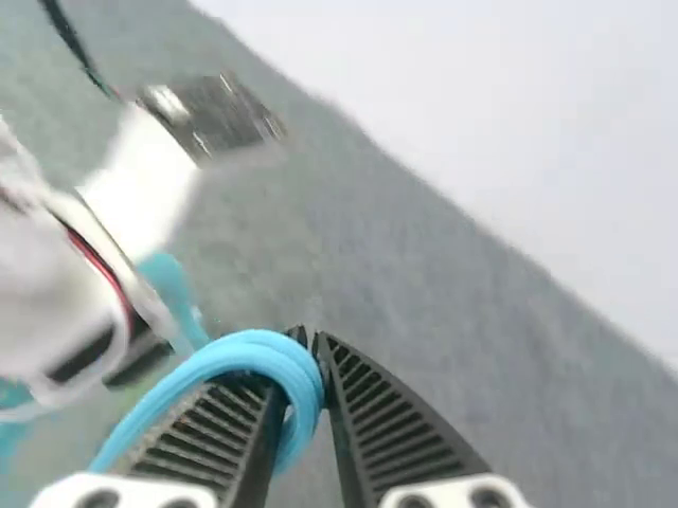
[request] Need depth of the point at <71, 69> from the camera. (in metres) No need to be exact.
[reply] It's about 0.40 metres away.
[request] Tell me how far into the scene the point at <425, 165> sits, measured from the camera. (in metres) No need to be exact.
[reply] Roughly 0.52 metres.
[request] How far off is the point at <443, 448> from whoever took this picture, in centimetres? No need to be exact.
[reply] Approximately 9 centimetres.
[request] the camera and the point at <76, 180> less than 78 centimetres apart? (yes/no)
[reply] yes
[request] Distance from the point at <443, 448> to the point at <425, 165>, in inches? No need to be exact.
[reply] It's about 18 inches.
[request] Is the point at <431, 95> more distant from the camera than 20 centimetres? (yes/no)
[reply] yes
